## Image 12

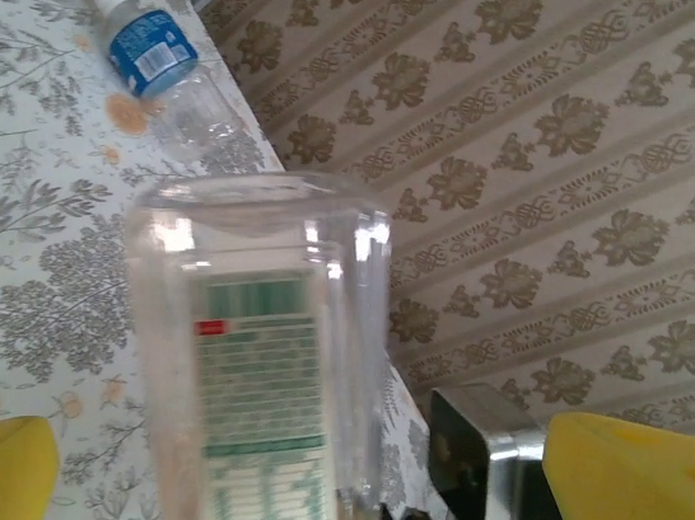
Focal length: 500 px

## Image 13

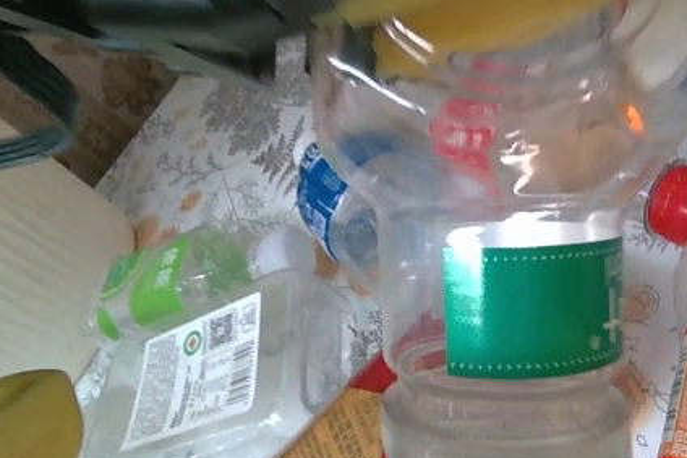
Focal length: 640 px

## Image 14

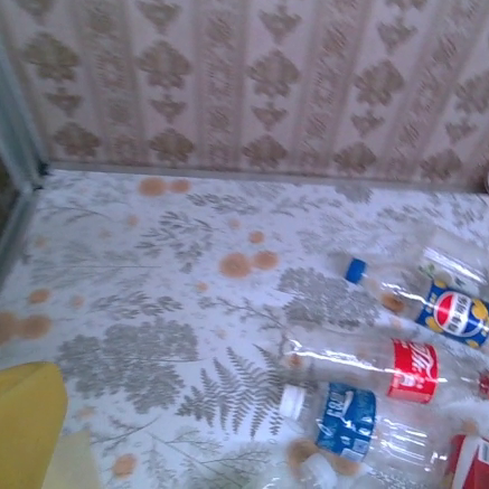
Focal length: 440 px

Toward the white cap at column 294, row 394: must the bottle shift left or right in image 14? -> Left
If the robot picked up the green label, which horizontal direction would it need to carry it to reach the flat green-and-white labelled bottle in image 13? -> Left
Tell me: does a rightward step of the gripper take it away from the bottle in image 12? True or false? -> True
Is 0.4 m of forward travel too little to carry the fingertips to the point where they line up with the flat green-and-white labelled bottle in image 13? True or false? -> False
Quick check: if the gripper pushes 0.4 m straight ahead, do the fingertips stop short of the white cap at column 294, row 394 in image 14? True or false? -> False
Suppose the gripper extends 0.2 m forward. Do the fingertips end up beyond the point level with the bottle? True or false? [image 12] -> False
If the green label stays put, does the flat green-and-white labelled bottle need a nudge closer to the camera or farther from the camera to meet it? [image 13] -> Closer
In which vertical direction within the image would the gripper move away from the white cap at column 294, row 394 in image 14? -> Up
